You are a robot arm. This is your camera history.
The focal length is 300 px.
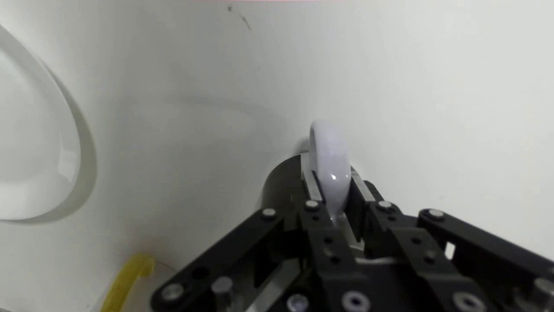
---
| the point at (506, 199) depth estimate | 24.9 cm |
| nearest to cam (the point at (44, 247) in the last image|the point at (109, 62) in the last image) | The point at (109, 62) in the last image |
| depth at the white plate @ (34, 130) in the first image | 23.5 cm |
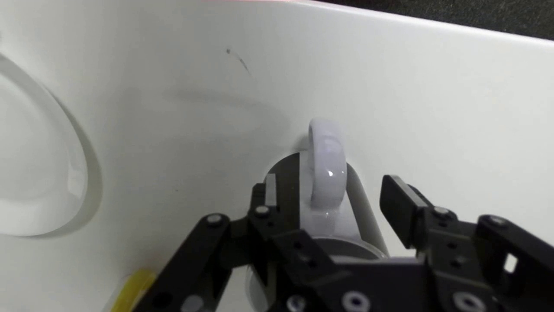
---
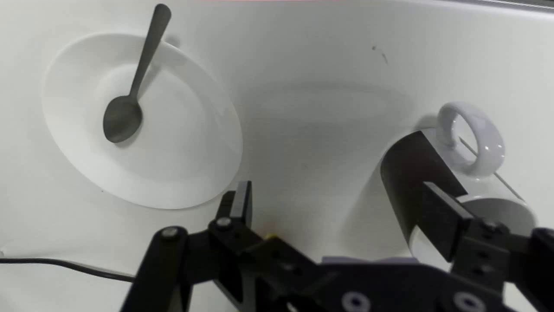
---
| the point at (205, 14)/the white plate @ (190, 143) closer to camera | The point at (205, 14) |
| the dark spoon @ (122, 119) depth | 27.9 cm |
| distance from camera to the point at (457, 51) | 24.3 cm |
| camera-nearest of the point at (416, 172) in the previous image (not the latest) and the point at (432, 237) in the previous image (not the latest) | The point at (432, 237) in the previous image (not the latest) |
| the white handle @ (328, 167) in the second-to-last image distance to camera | 15.6 cm |
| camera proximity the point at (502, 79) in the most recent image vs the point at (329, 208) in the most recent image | The point at (502, 79) in the most recent image |
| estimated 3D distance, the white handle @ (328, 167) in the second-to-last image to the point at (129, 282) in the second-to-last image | 22.1 cm |
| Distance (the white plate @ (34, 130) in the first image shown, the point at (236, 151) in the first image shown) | 16.1 cm |
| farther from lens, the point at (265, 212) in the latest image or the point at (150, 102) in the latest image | The point at (265, 212) in the latest image |
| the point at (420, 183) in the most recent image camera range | 23.3 cm |
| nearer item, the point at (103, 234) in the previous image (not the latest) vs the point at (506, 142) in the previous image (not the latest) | The point at (506, 142) in the previous image (not the latest) |
